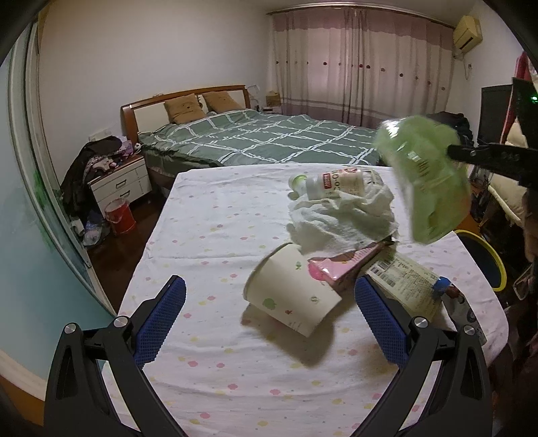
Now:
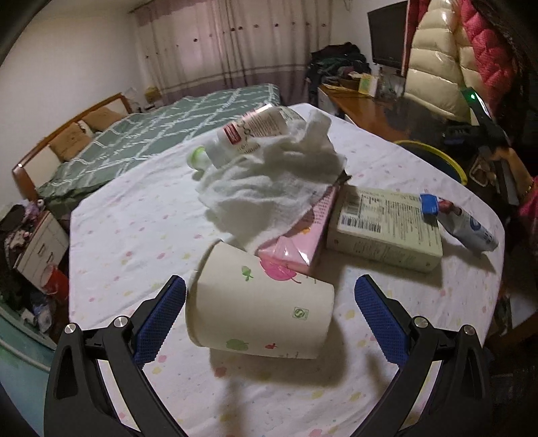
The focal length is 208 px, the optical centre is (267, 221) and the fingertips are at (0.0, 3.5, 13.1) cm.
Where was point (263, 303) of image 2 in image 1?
[299, 284]
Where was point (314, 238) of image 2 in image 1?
[346, 268]
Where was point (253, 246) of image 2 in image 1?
[308, 256]
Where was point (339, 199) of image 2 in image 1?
[378, 255]
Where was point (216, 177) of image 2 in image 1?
[305, 205]
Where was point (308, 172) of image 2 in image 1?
[364, 227]
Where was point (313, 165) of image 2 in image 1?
[370, 224]
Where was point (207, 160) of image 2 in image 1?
[304, 188]
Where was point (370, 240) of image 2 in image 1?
[382, 288]
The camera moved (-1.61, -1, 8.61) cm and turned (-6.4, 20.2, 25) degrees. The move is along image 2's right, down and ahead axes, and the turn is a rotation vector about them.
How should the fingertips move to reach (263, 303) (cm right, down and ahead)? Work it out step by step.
Match in image 1: (299, 284)
Lens distortion: small
Without the rotation = (299, 284) rotated by (6.4, -20.2, -25) degrees = (245, 256)
Shift in y = 256 - 303 = -47 px
Pixels from centre = 256 - 221 = 35 px
Depth = (focal length * move down - pixels from centre * move ahead) / shift = (208 * (-1) - 35 * 8.61) / (-47) = (-208 - 301.35) / (-47) = -509.35 / (-47) = 10.8 cm
Right of the camera ~ -0.2 cm
Down from the camera ~ 4.5 cm
Offset = (right, down, depth) - fingertips = (-0.2, 4.5, 10.8) - (0.0, 3.5, 13.1) = (-0.2, 1.0, -2.3) cm
Between the fingers? yes
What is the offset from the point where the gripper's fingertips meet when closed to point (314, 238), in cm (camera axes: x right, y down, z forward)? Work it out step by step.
Match in image 1: (346, 268)
Lens distortion: too large to triangulate
Depth ~ 14.7 cm
Right of the camera = (x - centre x) * depth / focal length = (314 - 267) * 14.7 / 208 = 3.3 cm
Down from the camera = (y - centre y) * depth / focal length = (238 - 221) * 14.7 / 208 = 1.2 cm
Offset = (right, down, depth) - fingertips = (3.3, 1.2, 14.7) - (0.0, 3.5, 13.1) = (3.3, -2.3, 1.6) cm
Between the fingers? no
